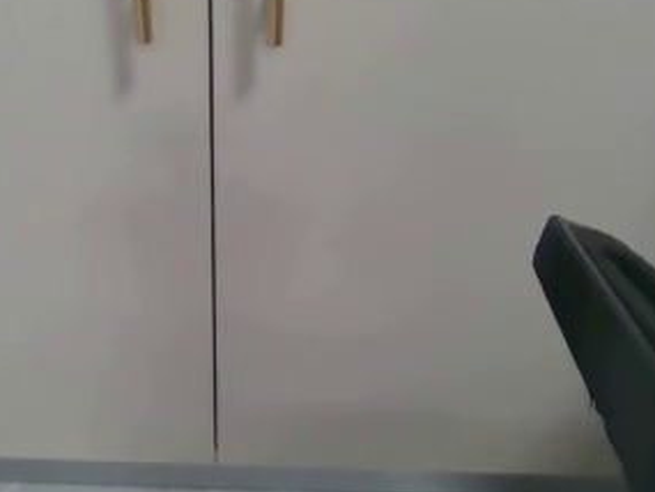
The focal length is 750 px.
* **measured depth of point (x=341, y=123):** 21.4 inches
* **distance from camera to the double cabinet doors near (x=442, y=155):** 22.4 inches
* **point (x=132, y=279) range from camera:** 24.1 inches
* **camera depth of point (x=207, y=410):** 28.4 inches
